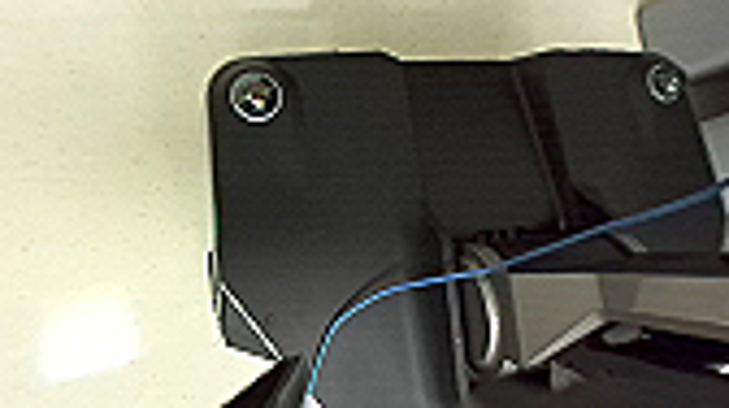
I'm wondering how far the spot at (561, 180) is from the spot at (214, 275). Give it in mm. It's about 421 mm.
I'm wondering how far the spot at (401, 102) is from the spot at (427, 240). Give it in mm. It's about 163 mm.
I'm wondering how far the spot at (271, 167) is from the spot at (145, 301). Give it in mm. It's about 392 mm.
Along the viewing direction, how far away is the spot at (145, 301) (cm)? About 63.9 cm from the camera.
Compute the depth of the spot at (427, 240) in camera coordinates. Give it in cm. Depth: 41.7 cm.
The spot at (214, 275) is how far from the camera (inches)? Depth: 16.0 in.
